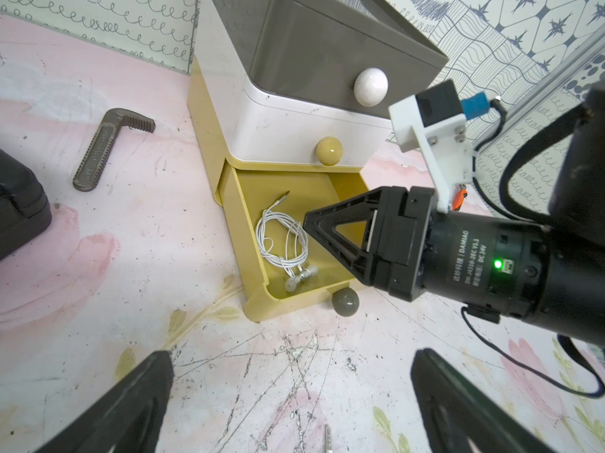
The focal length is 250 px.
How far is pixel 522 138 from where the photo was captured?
708 mm

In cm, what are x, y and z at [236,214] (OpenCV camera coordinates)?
(-6.8, -1.2, 25.9)

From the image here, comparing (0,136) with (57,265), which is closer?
(57,265)

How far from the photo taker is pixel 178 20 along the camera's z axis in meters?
0.389

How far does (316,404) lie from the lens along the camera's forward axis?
9.30 inches

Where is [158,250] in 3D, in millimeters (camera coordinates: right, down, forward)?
(-141, 22, 243)

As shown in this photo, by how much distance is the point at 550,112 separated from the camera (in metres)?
0.661

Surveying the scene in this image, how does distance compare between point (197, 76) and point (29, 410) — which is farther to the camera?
point (197, 76)

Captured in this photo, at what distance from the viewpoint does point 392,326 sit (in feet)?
1.075

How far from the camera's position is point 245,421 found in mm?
205

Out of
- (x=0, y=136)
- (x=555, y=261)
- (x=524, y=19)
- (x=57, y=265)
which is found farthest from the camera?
(x=524, y=19)

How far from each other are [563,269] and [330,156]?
19.0 centimetres

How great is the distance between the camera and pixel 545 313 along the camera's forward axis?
145 mm

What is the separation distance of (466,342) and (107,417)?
0.431m

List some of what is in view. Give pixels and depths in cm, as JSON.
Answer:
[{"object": "wired earphones", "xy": [283, 263], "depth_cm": 28.6}]

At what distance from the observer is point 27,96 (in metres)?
0.264

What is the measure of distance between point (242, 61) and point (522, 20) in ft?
2.087

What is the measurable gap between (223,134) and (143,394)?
23.4cm
